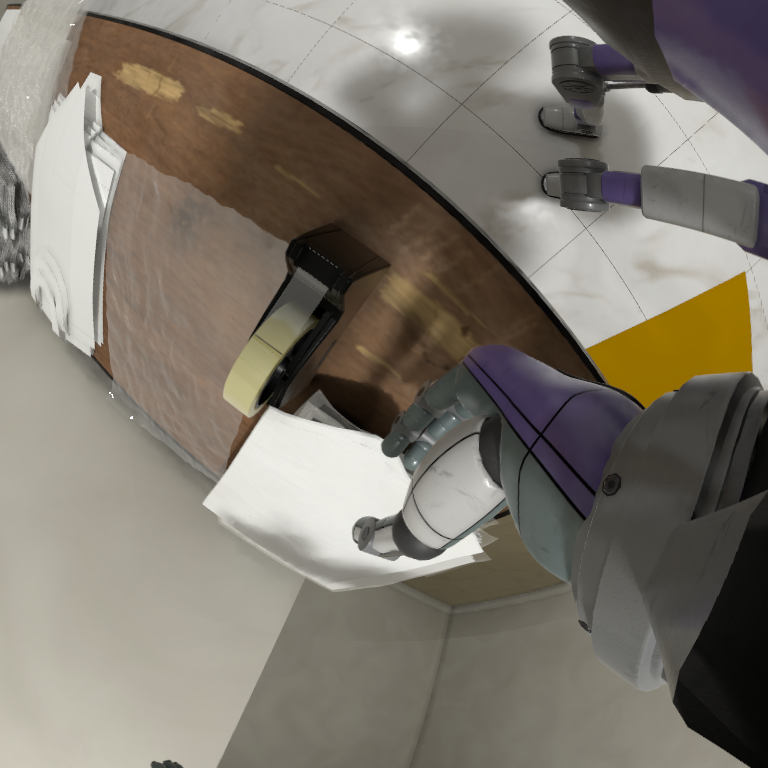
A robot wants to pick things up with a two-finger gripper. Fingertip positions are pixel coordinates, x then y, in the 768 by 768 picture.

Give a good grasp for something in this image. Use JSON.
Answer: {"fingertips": [[243, 311], [310, 371]]}

